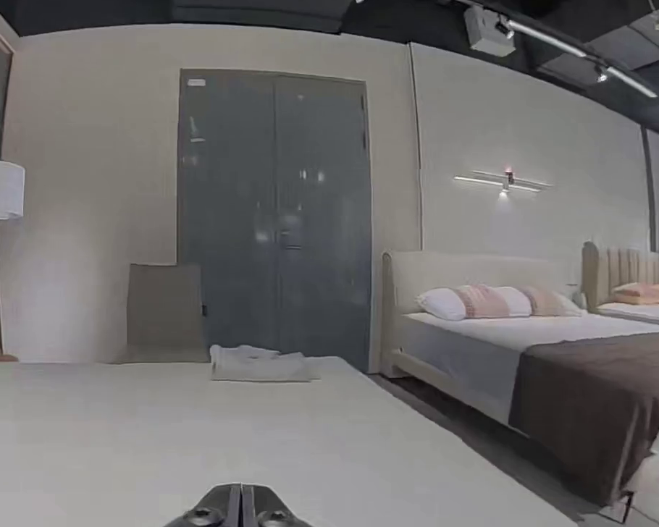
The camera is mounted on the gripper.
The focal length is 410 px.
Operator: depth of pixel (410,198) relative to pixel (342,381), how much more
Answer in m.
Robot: Looks like 2.20 m.
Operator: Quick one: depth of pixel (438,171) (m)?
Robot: It's roughly 3.37 m from the lens.
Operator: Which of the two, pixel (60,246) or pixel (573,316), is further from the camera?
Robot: The farther one is pixel (573,316).
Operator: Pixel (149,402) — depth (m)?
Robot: About 0.85 m.
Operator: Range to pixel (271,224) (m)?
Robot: Roughly 2.97 m from the viewpoint.
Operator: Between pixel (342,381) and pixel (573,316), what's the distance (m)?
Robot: 2.58 m or so.
